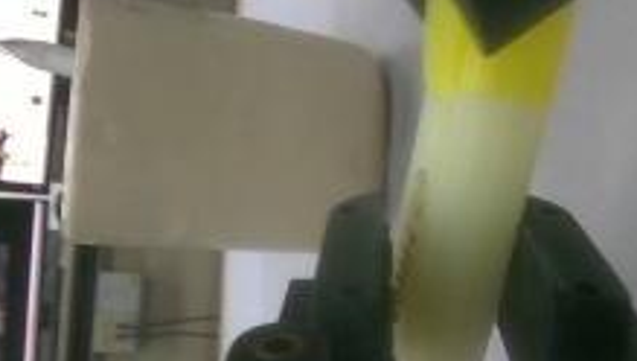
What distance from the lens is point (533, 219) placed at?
0.287 feet

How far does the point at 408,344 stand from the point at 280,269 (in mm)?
259

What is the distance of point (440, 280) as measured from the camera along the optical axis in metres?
0.085

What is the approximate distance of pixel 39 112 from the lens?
5.499 feet

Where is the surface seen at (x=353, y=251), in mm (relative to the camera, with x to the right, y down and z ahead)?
(5, 10, 88)

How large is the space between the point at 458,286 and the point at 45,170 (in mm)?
1733

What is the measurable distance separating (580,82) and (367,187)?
0.096 m

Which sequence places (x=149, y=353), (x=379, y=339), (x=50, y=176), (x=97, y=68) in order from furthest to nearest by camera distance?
(x=50, y=176) → (x=149, y=353) → (x=97, y=68) → (x=379, y=339)

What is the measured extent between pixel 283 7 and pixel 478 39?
31.2 cm

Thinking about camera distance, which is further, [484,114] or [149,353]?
[149,353]

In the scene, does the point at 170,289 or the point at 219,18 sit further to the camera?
the point at 170,289

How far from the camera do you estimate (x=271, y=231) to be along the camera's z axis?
0.726 feet

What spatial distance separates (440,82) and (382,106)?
0.157m

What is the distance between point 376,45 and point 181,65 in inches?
3.42

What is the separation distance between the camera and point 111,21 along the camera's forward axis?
7.99 inches

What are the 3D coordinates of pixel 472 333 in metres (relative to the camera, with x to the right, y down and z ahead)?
(0.022, 0.022, 0.088)

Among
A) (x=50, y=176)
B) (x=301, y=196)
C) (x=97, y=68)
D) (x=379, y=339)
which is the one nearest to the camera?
(x=379, y=339)

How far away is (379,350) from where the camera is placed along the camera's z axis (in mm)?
74

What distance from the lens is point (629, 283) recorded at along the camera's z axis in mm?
133

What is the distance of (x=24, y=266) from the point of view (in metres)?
1.683

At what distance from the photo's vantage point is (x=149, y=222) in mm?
205

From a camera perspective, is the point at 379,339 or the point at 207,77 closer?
the point at 379,339

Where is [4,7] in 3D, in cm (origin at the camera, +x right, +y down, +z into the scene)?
(-77.4, -42.8, 167.2)
